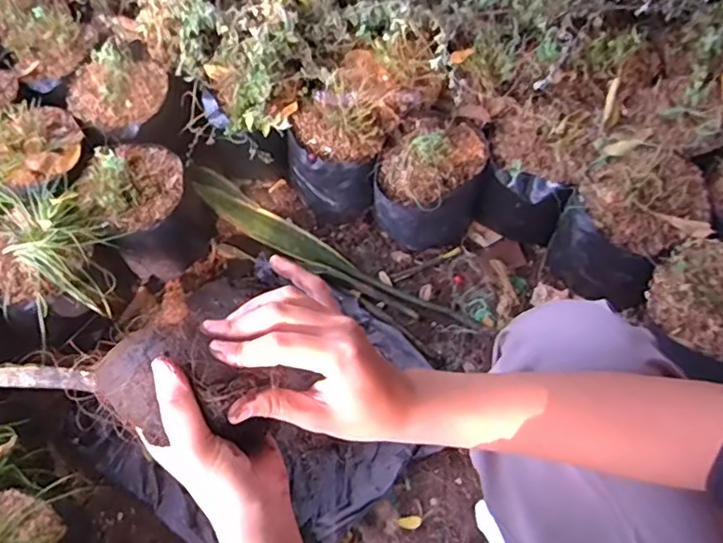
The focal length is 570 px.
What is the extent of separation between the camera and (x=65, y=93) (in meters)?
0.81

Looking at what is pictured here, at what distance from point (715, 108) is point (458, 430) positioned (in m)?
0.61

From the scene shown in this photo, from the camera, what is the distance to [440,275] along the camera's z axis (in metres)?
0.87

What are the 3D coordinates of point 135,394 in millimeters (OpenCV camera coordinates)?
(-129, 70, 314)

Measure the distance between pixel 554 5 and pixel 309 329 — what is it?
0.67 meters

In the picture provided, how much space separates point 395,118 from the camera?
2.683ft

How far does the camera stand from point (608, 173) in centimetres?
70.9

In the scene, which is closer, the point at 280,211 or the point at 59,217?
the point at 59,217

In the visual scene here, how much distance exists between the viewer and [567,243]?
76.7 cm

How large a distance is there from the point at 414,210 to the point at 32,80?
24.04 inches

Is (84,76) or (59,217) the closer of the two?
(59,217)

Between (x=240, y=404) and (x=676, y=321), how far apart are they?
529 mm

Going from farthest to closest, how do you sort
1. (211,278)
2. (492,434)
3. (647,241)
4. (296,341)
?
1. (211,278)
2. (647,241)
3. (492,434)
4. (296,341)

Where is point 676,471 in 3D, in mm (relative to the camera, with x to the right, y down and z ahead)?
(184, 117, 350)

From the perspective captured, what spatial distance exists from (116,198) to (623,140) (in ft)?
2.12

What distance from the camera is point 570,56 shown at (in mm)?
812

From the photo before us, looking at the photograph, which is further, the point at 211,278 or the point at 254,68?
the point at 211,278

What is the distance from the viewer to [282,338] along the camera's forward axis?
315mm

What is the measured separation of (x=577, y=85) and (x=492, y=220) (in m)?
0.22

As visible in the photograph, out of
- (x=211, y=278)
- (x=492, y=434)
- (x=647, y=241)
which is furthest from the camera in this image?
(x=211, y=278)

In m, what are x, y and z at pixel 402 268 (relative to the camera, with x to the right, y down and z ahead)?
(0.061, -0.004, 0.881)

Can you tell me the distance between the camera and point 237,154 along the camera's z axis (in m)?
0.91

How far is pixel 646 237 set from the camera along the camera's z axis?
26.95 inches
